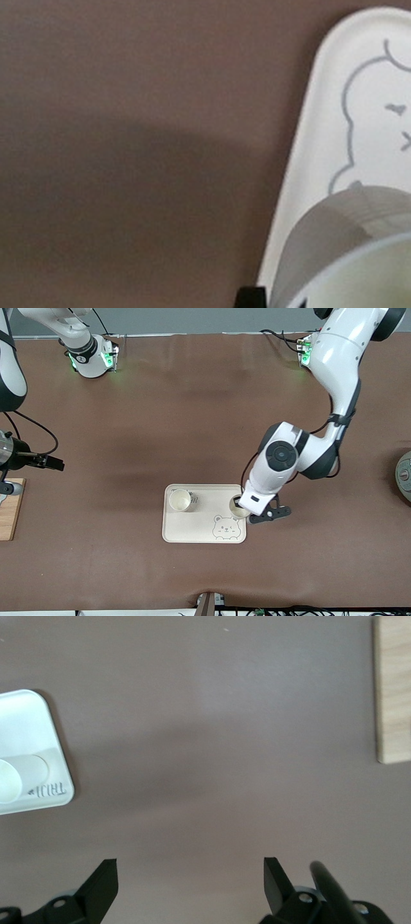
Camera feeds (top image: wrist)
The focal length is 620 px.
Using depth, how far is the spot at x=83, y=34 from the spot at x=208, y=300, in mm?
135

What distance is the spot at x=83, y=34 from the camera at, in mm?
286

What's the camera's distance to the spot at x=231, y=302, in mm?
296

